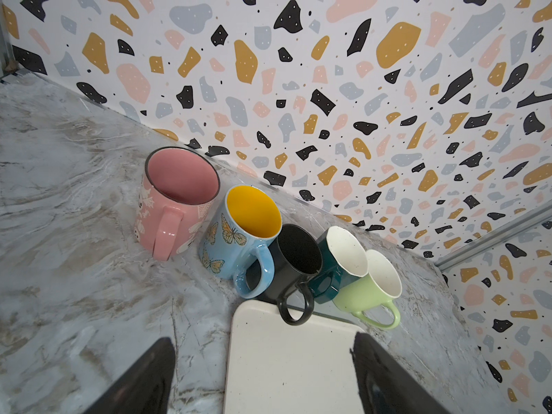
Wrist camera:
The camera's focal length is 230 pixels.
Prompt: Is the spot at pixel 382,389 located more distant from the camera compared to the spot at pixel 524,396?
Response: nope

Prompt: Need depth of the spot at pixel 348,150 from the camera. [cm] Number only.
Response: 53.9

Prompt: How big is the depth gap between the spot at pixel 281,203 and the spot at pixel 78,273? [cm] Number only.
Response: 28.3

